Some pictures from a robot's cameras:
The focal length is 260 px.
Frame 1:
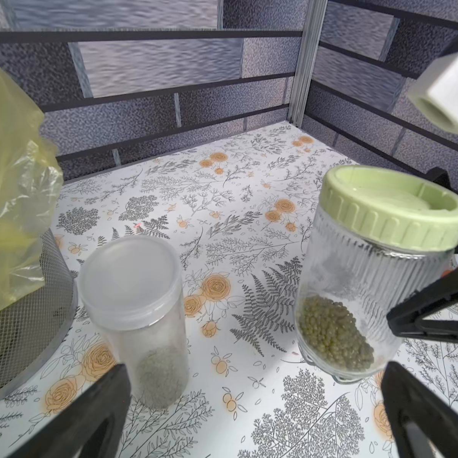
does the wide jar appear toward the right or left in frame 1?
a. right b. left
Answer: b. left
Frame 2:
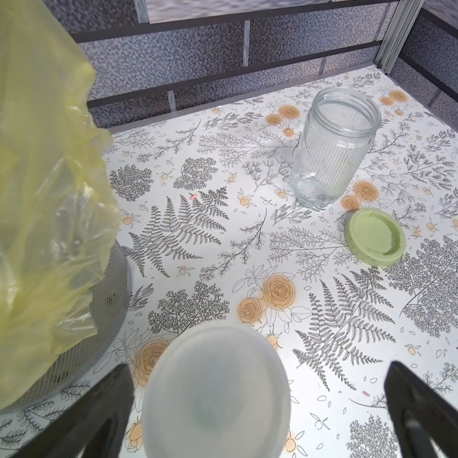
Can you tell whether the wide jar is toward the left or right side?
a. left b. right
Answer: b. right
